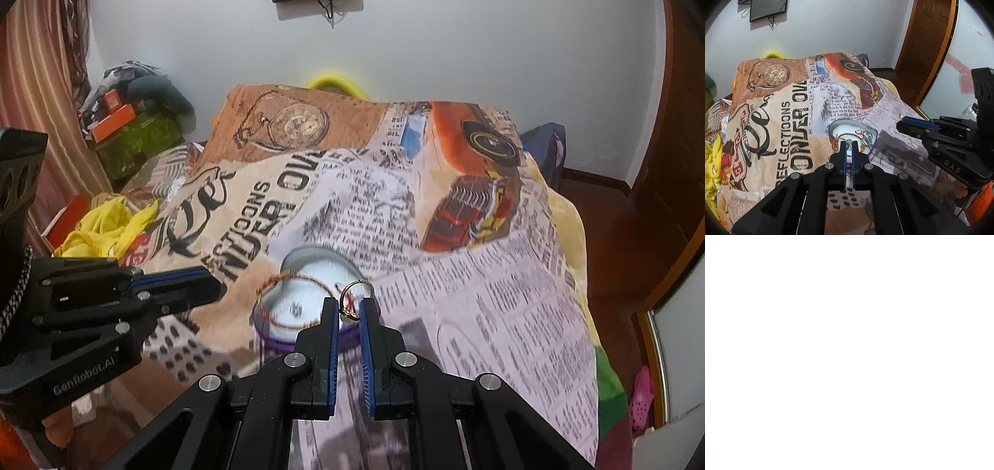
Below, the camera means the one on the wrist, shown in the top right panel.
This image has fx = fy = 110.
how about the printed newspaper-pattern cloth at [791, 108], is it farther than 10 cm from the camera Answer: Yes
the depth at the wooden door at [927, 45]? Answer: From the lens, the wooden door at [927, 45] is about 115.3 cm away.
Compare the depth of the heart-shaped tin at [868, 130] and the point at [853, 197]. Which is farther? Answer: Of the heart-shaped tin at [868, 130] and the point at [853, 197], the camera is farther from the heart-shaped tin at [868, 130].
